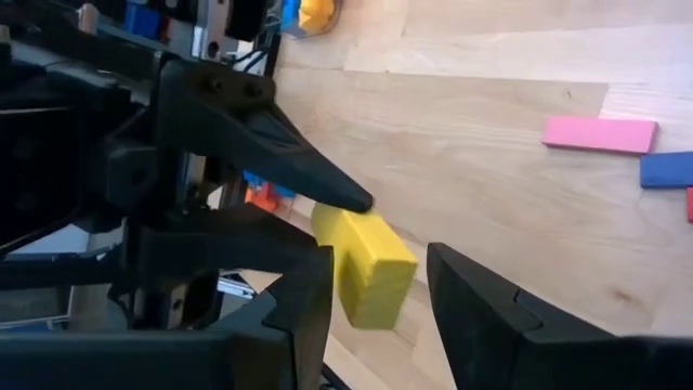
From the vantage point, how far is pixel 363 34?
1.678ft

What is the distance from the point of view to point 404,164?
1.443 ft

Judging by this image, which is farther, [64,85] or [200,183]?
[200,183]

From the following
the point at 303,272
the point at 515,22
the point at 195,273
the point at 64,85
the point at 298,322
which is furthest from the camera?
the point at 515,22

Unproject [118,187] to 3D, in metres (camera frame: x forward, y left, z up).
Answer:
(0.133, 0.087, 0.004)

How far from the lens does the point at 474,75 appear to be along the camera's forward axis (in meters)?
0.382

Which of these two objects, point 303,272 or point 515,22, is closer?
point 303,272

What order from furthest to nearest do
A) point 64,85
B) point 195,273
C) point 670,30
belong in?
point 670,30 → point 195,273 → point 64,85

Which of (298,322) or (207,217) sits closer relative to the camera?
(298,322)

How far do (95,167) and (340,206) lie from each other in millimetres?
97

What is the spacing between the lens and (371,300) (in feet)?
0.321

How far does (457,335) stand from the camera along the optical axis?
84mm

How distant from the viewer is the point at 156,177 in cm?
14.2

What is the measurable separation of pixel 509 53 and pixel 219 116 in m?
0.334

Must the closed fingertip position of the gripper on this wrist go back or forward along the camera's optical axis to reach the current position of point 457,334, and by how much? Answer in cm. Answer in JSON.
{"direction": "back", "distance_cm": 2.5}

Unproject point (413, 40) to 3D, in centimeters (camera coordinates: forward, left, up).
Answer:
(44.5, -8.4, 19.9)

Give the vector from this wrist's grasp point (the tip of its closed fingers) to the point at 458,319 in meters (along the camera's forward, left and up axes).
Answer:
(-0.026, -0.016, -0.010)

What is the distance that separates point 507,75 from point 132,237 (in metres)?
0.357

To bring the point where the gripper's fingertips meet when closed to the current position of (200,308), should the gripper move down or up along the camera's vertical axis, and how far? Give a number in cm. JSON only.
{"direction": "down", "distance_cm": 4.3}

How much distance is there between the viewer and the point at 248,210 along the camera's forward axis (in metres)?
0.172

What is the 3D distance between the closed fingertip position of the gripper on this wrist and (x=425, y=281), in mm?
315

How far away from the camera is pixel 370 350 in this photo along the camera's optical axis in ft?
1.482

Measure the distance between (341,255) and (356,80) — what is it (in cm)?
44.1

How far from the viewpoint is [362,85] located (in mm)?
504

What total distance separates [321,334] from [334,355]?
0.459m

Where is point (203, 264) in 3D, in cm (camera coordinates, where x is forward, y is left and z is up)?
(14.4, 5.9, -2.8)

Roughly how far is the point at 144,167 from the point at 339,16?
1.660ft
